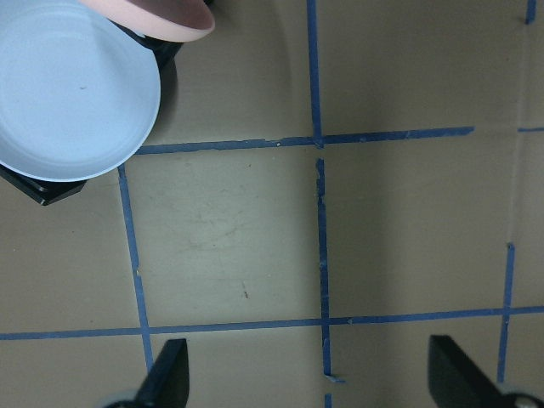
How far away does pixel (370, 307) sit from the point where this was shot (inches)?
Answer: 20.3 inches
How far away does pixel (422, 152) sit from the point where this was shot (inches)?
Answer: 18.5 inches
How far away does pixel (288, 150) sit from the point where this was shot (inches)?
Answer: 18.4 inches
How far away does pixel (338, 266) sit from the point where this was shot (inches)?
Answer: 19.8 inches
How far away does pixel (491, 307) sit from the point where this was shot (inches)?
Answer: 20.4 inches
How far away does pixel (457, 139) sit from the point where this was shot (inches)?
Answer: 18.4 inches
